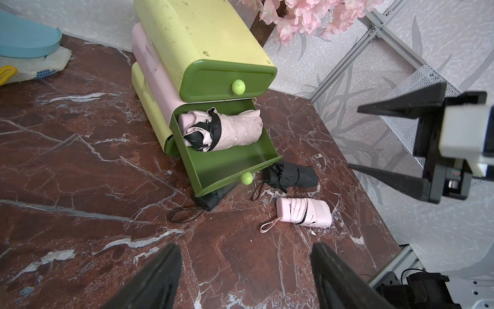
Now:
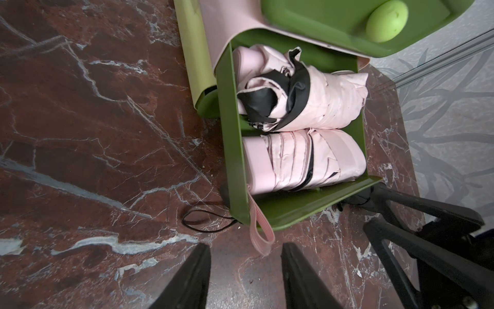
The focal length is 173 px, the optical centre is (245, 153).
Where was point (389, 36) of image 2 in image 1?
[241, 92]
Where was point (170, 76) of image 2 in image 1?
[144, 138]
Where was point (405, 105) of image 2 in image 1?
[323, 112]
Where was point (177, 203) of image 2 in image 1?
[164, 211]
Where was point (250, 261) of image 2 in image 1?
[223, 238]
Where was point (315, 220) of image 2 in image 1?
[267, 203]
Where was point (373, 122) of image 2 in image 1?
[298, 129]
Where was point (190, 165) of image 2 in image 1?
[168, 186]
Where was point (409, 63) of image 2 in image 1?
[312, 85]
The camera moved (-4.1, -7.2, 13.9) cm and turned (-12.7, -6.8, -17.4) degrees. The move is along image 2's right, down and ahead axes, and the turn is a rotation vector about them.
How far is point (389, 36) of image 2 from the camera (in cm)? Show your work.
Same point in image 1: (241, 92)
Lens distortion: small, but non-square pixels can throw off triangulation
Depth by eye ≈ 12.8 cm
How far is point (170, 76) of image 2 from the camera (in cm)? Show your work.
Same point in image 1: (144, 138)
Lens distortion: small, but non-square pixels can throw off triangulation
Depth by eye ≈ 23.3 cm
